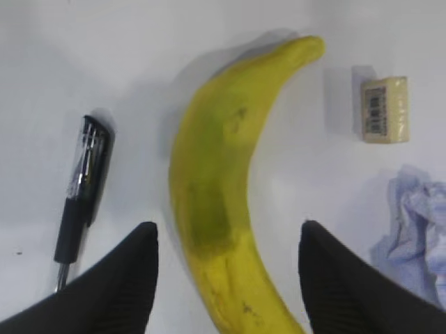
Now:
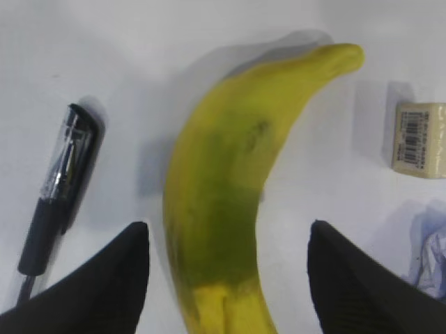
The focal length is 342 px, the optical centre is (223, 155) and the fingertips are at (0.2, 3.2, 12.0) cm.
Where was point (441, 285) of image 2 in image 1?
[418, 240]
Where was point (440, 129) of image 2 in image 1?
[398, 99]
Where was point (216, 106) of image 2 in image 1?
[203, 101]
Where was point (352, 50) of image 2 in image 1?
[313, 41]
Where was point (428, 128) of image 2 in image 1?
[386, 100]
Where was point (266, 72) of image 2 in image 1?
[242, 68]
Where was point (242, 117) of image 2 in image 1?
[225, 107]
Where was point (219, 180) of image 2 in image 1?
[211, 161]
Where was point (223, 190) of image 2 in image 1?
[216, 168]
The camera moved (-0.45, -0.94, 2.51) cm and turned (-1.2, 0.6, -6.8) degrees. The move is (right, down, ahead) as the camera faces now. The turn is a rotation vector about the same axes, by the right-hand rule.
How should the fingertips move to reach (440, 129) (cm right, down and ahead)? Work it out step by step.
In image 1: (398, 99)
Lens distortion: small
Corrected for the turn = (398, 99) rotated by (1.2, -0.6, 6.8) degrees = (400, 113)
Parallax in x = 400 - 440 = -40 px
Pixels from centre = 400 - 223 = 177 px
Depth = (focal length * move right - pixels from centre * move ahead) / parallax = (342 * (-0.45) - 177 * 2.51) / (-40) = (-153.9 - 444.27) / (-40) = -598.17 / (-40) = 15.0 cm
Right of the camera ≈ 9.4 cm
Down from the camera ≈ -1.1 cm
Offset = (right, down, depth) - fingertips = (9.4, -1.1, 15.0) - (0.2, 3.2, 12.0) = (9.2, -4.3, 3.0) cm
Would the fingertips close on that exact spot? no
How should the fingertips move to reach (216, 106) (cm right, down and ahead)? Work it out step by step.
In image 1: (203, 101)
Lens distortion: small, but the point shifts too little to triangulate reliably
Depth ≈ 11.9 cm
Right of the camera = (x - centre x) * depth / focal length = (216 - 223) * 11.9 / 342 = -0.2 cm
Down from the camera = (y - centre y) * depth / focal length = (106 - 155) * 11.9 / 342 = -1.7 cm
Offset = (right, down, depth) - fingertips = (-0.2, -1.7, 11.9) - (0.2, 3.2, 12.0) = (-0.4, -4.9, -0.1) cm
Would the fingertips close on that exact spot? no
